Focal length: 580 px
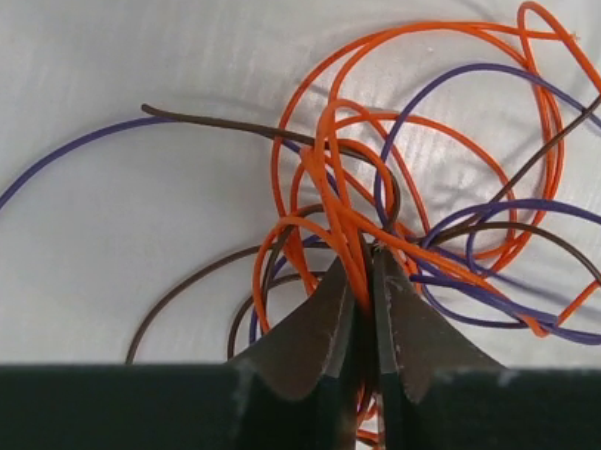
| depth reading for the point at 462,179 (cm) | 17 |
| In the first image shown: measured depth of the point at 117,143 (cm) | 15 |
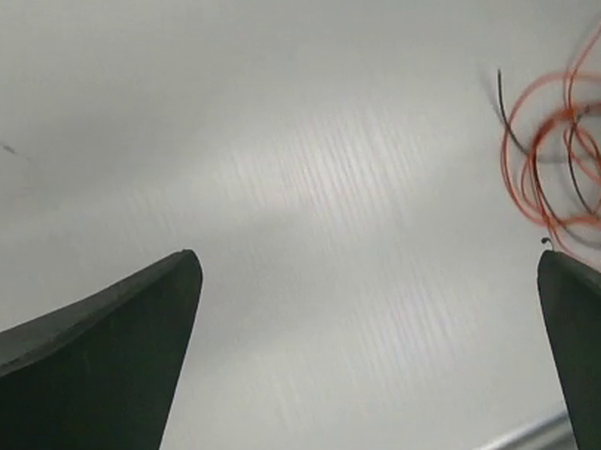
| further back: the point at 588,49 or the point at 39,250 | point at 588,49 |
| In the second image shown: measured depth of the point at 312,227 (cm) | 35 |
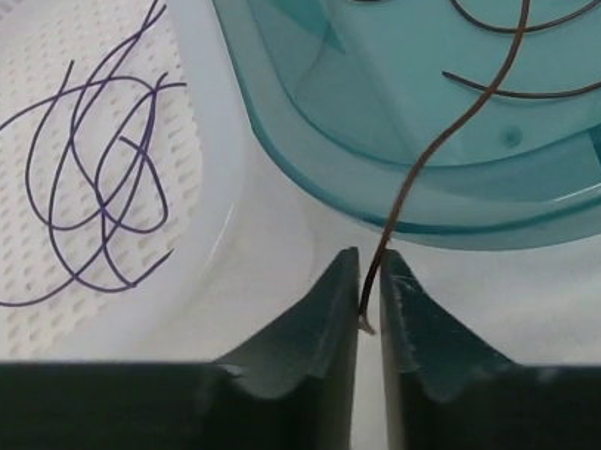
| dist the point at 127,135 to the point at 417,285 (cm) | 24 |
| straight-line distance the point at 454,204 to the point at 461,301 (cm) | 9 |
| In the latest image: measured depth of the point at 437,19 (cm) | 24 |
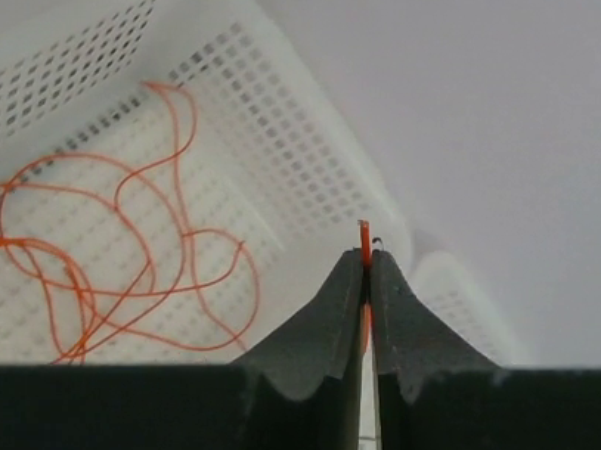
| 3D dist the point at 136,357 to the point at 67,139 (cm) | 15 |
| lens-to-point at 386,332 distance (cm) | 9 |
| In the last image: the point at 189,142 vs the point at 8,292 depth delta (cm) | 8 |
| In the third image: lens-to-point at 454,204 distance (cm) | 12 |
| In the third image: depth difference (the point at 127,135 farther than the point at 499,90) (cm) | 11 |
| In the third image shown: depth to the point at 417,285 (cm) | 12 |
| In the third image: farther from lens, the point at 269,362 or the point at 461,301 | point at 461,301 |
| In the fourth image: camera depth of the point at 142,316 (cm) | 40 |
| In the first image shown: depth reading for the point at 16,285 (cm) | 16 |
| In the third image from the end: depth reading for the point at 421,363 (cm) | 37 |
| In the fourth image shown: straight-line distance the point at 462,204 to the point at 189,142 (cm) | 21 |
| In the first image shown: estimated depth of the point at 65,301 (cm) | 16 |
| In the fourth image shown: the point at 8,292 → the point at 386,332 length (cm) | 33 |
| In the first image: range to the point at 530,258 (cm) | 18 |
